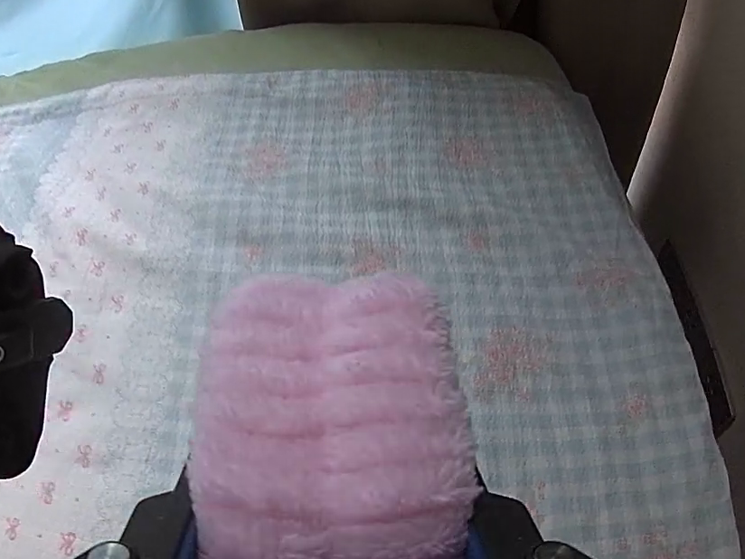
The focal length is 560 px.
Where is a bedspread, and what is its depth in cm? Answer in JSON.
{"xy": [151, 196], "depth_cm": 46.4}
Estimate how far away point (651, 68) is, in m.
0.562
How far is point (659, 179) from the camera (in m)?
0.624
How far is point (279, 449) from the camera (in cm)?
9.5
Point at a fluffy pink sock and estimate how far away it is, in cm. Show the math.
Pixel: (332, 458)
Edge pixels: (189, 463), (474, 458)
Size in pixels = sqrt((474 - 189)**2 + (463 - 458)**2) = 285 px
Actual size ~ 5.1 cm
Depth = focal length * actual size / size in pixels = 560 * 5.1 / 285 = 10.0 cm
